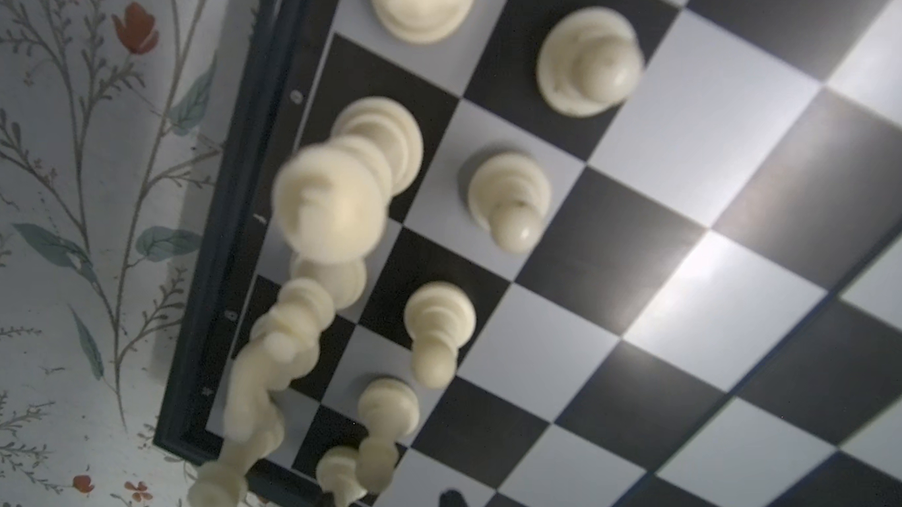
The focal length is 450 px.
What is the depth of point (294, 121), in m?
0.093
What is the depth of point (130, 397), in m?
0.164
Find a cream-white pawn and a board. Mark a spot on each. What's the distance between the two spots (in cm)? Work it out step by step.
Cream-white pawn: pixel (440, 317), depth ≈ 9.6 cm
Board: pixel (726, 413), depth ≈ 10.3 cm
Difference across the image ≈ 7.1 cm
Depth difference = 10.3 - 9.6 = 0.7 cm
Total distance = √(difference across the image² + depth difference²) = √(7.1² + 0.7²) = 7.1 cm
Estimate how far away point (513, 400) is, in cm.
11.1
